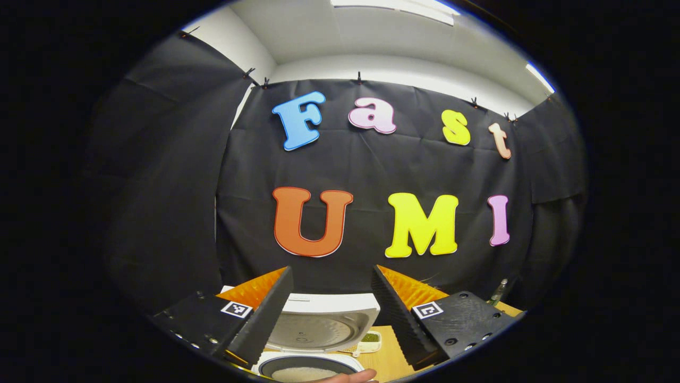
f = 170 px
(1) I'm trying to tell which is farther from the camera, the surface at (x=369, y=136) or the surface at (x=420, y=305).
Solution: the surface at (x=369, y=136)
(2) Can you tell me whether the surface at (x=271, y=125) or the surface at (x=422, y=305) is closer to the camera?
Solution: the surface at (x=422, y=305)
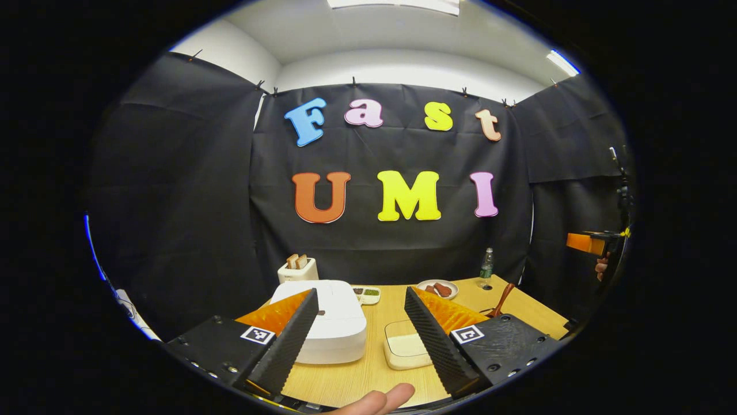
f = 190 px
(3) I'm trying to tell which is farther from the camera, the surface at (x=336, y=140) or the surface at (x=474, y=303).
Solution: the surface at (x=336, y=140)
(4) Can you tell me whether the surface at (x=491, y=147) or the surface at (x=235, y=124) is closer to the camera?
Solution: the surface at (x=235, y=124)
